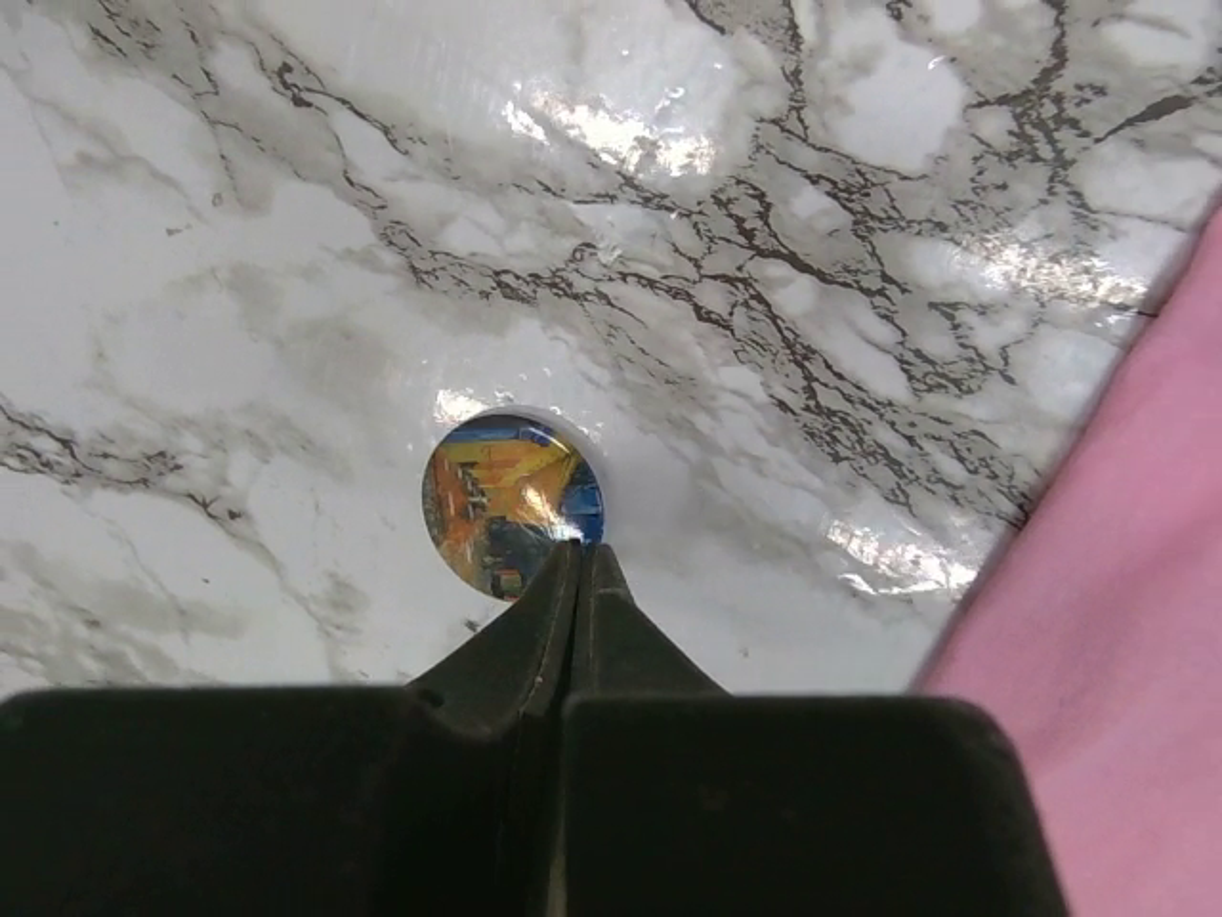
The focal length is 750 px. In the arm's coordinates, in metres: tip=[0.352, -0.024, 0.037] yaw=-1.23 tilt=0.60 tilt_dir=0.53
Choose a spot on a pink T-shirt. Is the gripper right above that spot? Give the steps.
Pink T-shirt: at (1089, 640)
Going straight down, the gripper lands at: (598, 529)
Error right in the picture ~ 0.107 m
Error up in the picture ~ -0.023 m
Picture right, in the arm's axes = (cos(yaw), sin(yaw)) = (cos(-1.23), sin(-1.23)) = (0.334, -0.942)
Picture up, in the arm's axes = (-sin(yaw), cos(yaw)) = (0.942, 0.334)
Move = error right * picture right + error up * picture up = 0.107 * (0.334, -0.942) + (-0.023) * (0.942, 0.334) = (0.014, -0.108) m
New position = tip + move = (0.352, -0.024) + (0.014, -0.108) = (0.366, -0.132) m
Distance to move = sqrt(0.014**2 + (-0.108)**2) = 0.109 m
Lined up (within 0.02 m)? 0.109 >= 0.02, so no
